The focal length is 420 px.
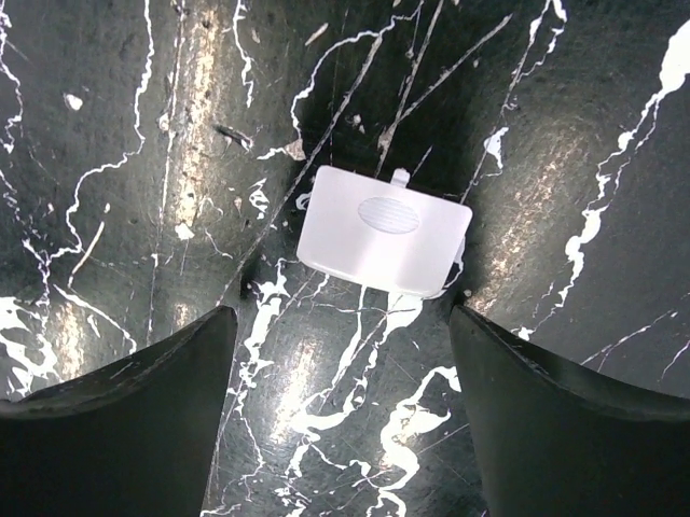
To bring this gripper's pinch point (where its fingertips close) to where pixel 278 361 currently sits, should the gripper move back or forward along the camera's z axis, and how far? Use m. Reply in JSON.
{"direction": "forward", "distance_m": 0.021}

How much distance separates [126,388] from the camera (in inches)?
3.09

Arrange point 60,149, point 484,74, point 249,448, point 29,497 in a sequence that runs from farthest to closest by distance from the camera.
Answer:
1. point 249,448
2. point 60,149
3. point 484,74
4. point 29,497

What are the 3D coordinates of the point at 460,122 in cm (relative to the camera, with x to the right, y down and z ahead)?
(3.1, -3.9, 11.8)

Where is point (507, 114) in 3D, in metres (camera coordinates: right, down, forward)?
(0.043, -0.041, 0.116)

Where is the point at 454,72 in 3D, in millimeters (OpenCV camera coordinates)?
(28, -51, 111)

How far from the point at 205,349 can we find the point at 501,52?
0.367ft

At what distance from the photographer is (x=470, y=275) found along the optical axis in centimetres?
14.3

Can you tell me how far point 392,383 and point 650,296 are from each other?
0.097 metres

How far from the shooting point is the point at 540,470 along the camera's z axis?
81mm

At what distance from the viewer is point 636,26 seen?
0.103 metres

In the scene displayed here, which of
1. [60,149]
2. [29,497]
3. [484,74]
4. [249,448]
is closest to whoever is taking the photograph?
[29,497]

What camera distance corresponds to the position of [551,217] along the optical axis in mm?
130

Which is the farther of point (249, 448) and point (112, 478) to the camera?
point (249, 448)

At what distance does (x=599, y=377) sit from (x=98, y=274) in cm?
16.1

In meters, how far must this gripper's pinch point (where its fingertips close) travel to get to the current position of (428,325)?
0.032

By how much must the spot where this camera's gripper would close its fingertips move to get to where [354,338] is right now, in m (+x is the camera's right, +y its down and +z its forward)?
(0.004, 0.009, 0.012)

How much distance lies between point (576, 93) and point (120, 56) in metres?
0.125

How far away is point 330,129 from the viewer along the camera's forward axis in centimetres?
12.2

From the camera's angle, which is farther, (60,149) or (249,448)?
(249,448)

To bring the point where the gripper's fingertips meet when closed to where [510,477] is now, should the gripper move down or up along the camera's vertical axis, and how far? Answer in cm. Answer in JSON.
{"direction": "down", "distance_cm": 3.0}

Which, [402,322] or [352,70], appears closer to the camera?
[352,70]

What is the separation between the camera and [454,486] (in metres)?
0.204

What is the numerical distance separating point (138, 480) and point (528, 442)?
0.078 meters

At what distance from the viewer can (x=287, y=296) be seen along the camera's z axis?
153 mm

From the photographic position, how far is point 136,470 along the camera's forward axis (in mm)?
79

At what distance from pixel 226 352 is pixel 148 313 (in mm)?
47
